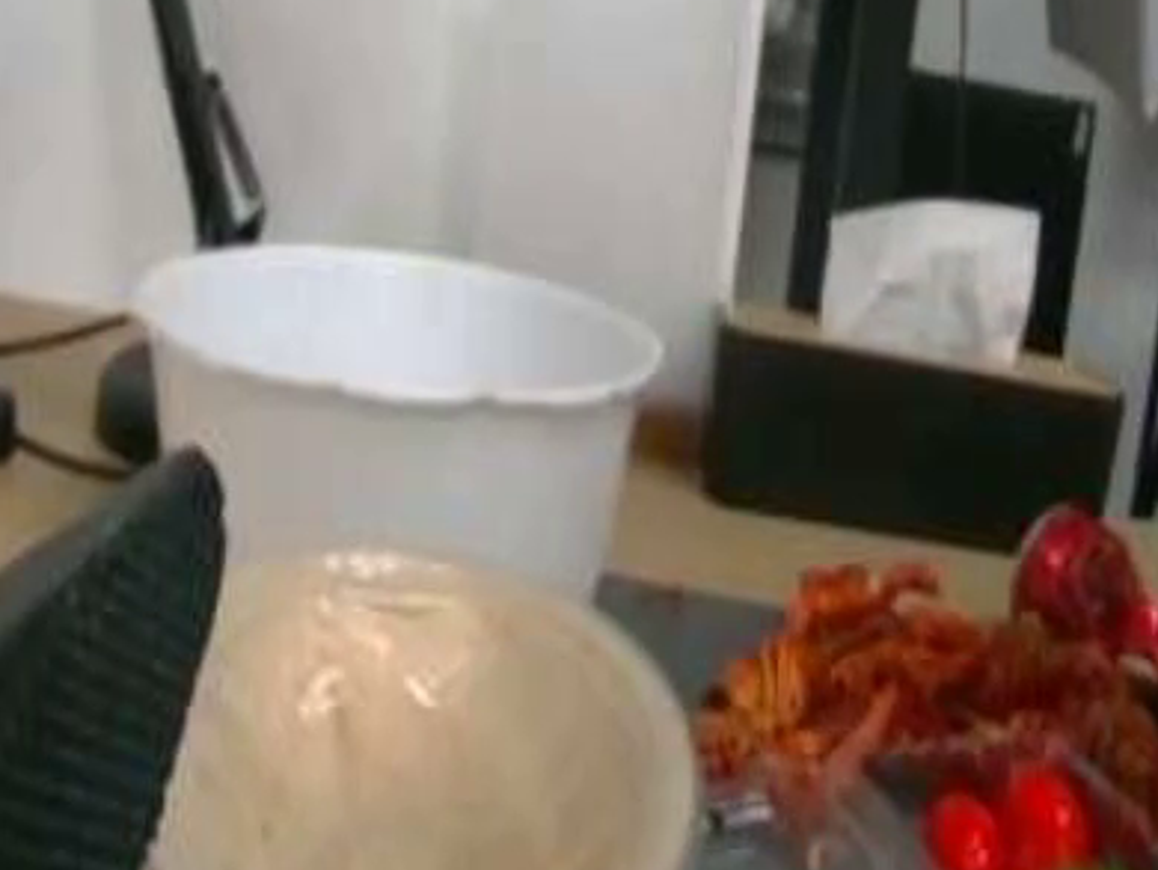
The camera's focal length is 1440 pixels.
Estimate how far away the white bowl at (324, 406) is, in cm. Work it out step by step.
Physical span ≈ 18.4 cm
Edges: (156, 387), (631, 442)
Span in the image = √((631 - 156)² + (442 - 387)²) = 478 px
Depth = focal length × physical span / span in the image = 1440 × 18.4 / 478 = 55.4 cm
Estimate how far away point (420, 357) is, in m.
0.708
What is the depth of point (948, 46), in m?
2.757
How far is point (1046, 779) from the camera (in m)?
0.497
